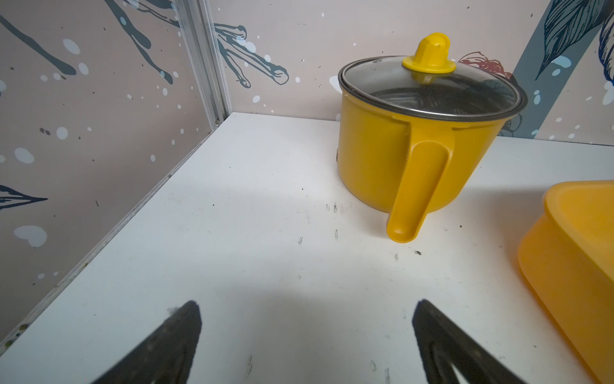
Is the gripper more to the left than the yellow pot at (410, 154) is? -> yes
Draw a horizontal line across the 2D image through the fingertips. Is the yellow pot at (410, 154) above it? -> Yes.
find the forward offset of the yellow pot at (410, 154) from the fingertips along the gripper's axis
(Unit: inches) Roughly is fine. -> 3 inches.
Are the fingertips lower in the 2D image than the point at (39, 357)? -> No.
